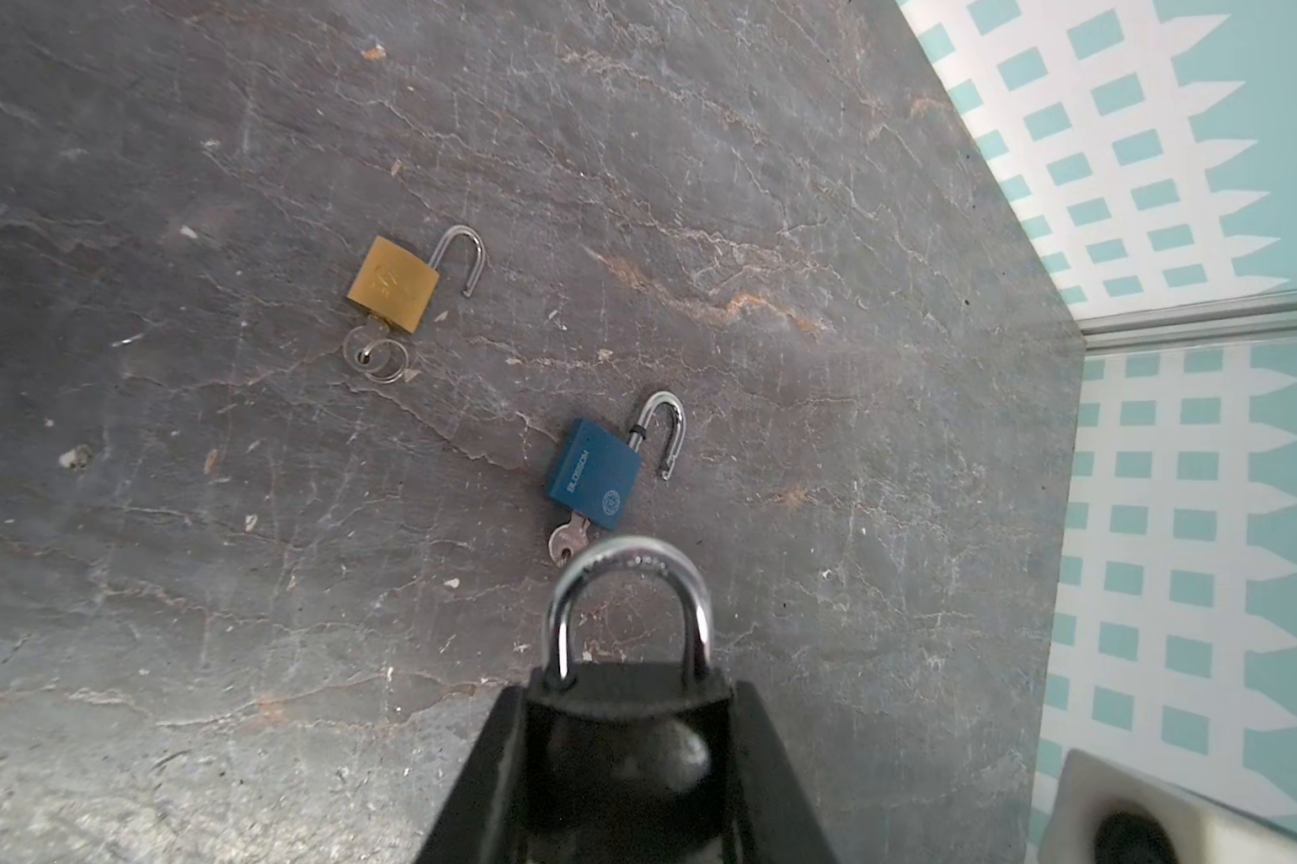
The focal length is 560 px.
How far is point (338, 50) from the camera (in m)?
0.20
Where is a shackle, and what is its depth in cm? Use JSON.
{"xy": [644, 555], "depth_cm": 8.6}
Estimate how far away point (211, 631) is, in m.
0.17
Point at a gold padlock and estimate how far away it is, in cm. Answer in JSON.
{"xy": [397, 281], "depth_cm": 20.1}
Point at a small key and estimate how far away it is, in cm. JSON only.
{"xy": [560, 537], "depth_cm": 24.2}
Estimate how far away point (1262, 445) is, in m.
0.55
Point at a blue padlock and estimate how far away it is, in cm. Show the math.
Pixel: (594, 471)
Endpoints: (570, 428), (629, 495)
Span in the image = sqrt((629 - 570)**2 + (495 - 428)**2) = 89 px
Actual span ~ 3.9 cm
Depth = focal length * actual span / span in the image = 560 * 3.9 / 89 = 24.5 cm
